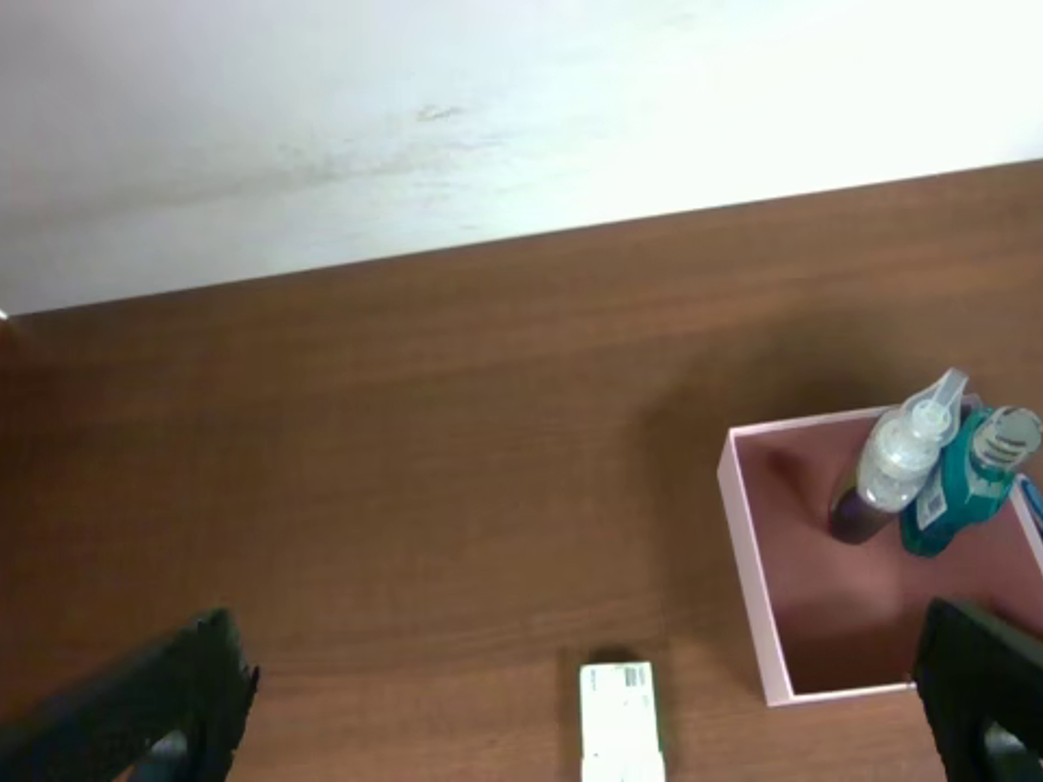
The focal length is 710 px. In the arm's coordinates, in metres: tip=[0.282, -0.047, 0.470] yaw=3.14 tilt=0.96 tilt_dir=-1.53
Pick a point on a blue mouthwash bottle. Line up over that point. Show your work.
Blue mouthwash bottle: pixel (963, 496)
Where the gripper would land: (633, 748)
Error right in the image ~ 0.223 m
Error up in the image ~ 0.147 m
Image right, in the arm's axes = (cos(yaw), sin(yaw)) = (cos(3.14), sin(3.14)) = (-1.000, 0.002)
Image up, in the arm's axes = (-sin(yaw), cos(yaw)) = (-0.002, -1.000)
Move = error right * image right + error up * image up = 0.223 * (-1.000, 0.002) + 0.147 * (-0.002, -1.000) = (-0.223, -0.147) m
Goal = tip + move = (0.282, -0.047) + (-0.223, -0.147) = (0.059, -0.194) m
Length of the move = sqrt((-0.223)**2 + (-0.147)**2) = 0.267 m
Lined up already (within 0.02 m)? 0.267 >= 0.02, so no
